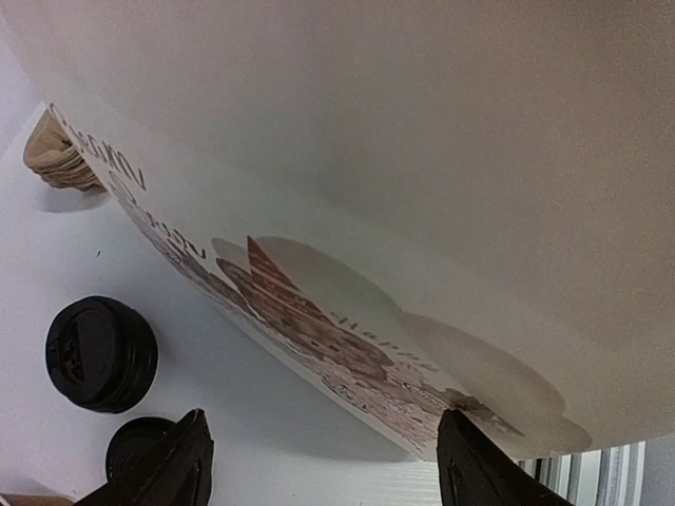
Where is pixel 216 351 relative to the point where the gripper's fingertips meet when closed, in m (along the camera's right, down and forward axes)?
(-0.084, 0.026, 0.162)

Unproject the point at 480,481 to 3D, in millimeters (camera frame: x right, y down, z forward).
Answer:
(34, 52, 63)

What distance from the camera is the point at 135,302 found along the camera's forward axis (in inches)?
10.90

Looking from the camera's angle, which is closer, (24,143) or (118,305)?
(118,305)

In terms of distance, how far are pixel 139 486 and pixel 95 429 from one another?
9.95 inches

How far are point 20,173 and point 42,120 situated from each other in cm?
16.1

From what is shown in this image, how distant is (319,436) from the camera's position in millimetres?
224

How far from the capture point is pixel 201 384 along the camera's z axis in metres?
0.244

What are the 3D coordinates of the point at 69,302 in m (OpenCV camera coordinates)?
(-0.247, 0.053, 0.280)

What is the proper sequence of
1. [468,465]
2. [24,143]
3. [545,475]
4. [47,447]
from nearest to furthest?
[468,465], [545,475], [47,447], [24,143]

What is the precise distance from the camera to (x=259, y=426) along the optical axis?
0.229 m

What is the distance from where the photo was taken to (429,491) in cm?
20.0

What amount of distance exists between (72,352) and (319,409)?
0.191 meters

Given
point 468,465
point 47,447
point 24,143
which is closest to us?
point 468,465

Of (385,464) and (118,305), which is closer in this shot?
(385,464)

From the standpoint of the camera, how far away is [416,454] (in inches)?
8.22

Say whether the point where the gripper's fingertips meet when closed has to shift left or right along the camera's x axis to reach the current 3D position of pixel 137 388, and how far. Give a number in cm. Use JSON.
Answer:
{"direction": "left", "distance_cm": 14.3}

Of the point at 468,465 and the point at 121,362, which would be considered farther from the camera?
the point at 121,362

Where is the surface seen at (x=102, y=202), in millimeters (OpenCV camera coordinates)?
(-239, -47, 329)

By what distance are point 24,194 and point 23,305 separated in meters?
0.166

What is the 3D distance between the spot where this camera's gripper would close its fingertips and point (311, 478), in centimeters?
15.8

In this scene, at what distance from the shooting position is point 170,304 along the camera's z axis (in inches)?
10.80

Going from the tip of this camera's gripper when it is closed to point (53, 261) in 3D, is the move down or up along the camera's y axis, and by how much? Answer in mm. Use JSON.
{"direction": "up", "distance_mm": 37}

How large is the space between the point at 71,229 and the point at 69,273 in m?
0.054

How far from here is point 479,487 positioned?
63 millimetres

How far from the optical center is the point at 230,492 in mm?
207

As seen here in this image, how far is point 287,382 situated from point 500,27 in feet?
0.822
